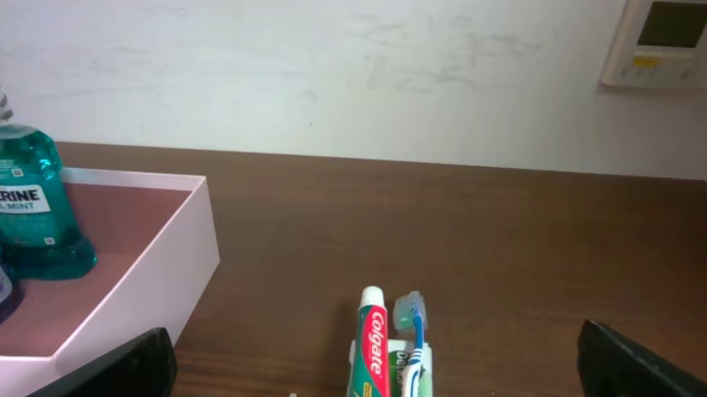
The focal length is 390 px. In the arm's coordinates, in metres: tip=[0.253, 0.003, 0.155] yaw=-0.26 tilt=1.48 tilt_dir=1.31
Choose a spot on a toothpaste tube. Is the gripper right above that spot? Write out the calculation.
Toothpaste tube: pixel (369, 395)
Where the gripper would land: below the image
Offset right in the image ≈ 0.011 m
Offset up in the image ≈ 0.071 m
Image right, in the arm's axes = (cos(yaw), sin(yaw)) = (cos(-0.26), sin(-0.26)) = (0.966, -0.257)
Image up, in the arm's axes = (-sin(yaw), cos(yaw)) = (0.257, 0.966)
Move = offset right · image right + offset up · image up = 0.011 · (0.966, -0.257) + 0.071 · (0.257, 0.966) = (0.029, 0.066) m
New position = tip + move = (0.253, 0.003) + (0.029, 0.066) = (0.282, 0.069) m
Length of the move = √(0.029² + 0.066²) = 0.072 m
Lined up (within 0.02 m)? 0.072 ≥ 0.02, so no
